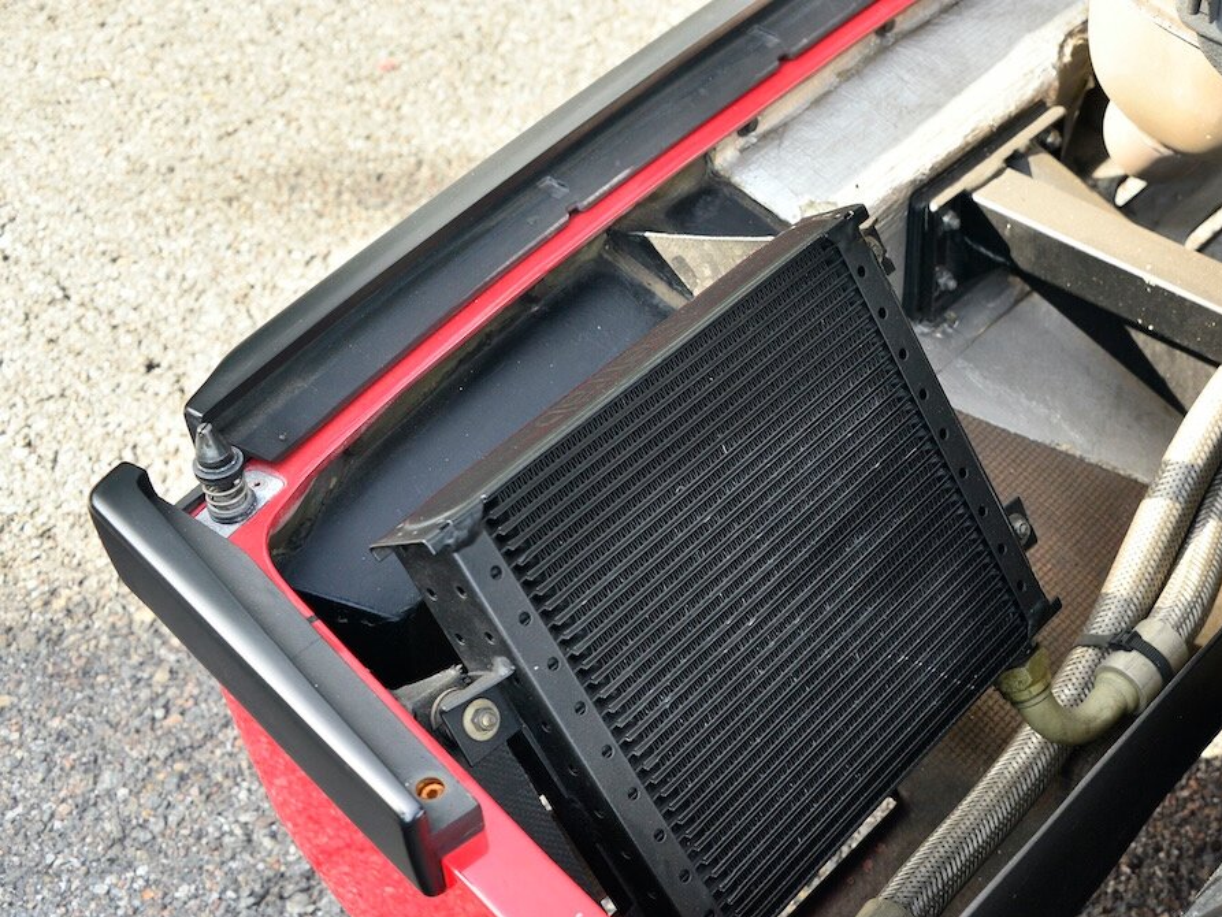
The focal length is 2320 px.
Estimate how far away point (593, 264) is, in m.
1.419
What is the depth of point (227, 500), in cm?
124.5
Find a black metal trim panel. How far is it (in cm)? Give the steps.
Position in the image: (285, 676)
Edges: (101, 481), (449, 849)
Apparent span = sqrt((449 - 101)^2 + (849 - 481)^2) = 506 px
True span: about 25.1 cm
Distance from the camera = focal length * true span / apparent span = 2320 * 25.1 / 506 = 115.1 cm
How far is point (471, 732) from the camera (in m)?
1.145
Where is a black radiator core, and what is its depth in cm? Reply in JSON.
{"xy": [736, 583], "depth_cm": 122.9}
